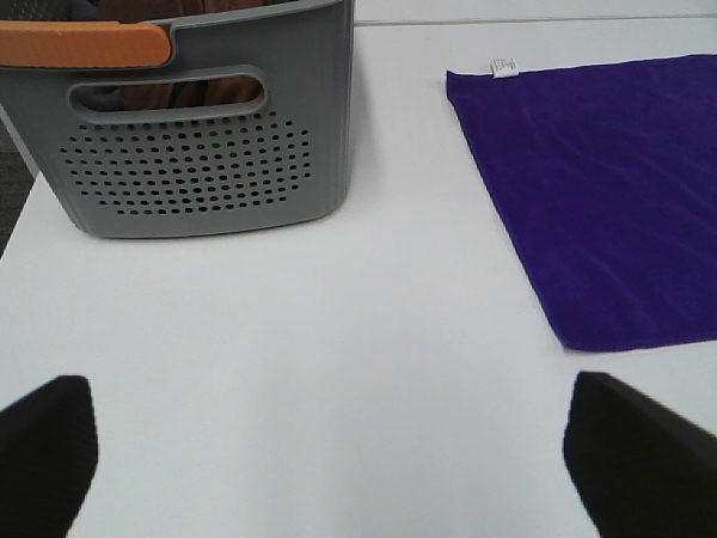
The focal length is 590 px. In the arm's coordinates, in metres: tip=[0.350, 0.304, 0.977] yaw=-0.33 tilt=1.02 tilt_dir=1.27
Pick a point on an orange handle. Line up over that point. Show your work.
Orange handle: pixel (61, 41)
Going straight down, the gripper lands: below the picture
Offset right in the picture ≈ -0.149 m
Offset up in the picture ≈ 0.243 m
Picture right, in the arm's axes = (cos(yaw), sin(yaw)) = (cos(-0.33), sin(-0.33)) = (0.946, -0.324)
Picture up, in the arm's axes = (-sin(yaw), cos(yaw)) = (0.324, 0.946)
Move = offset right * picture right + offset up * picture up = -0.149 * (0.946, -0.324) + 0.243 * (0.324, 0.946) = (-0.062, 0.278) m
Goal = tip + move = (0.350, 0.304) + (-0.062, 0.278) = (0.288, 0.582) m
Distance to move = sqrt((-0.062)^2 + 0.278^2) = 0.285 m
Already lined up (within 0.02 m)? 0.285 >= 0.02, so no
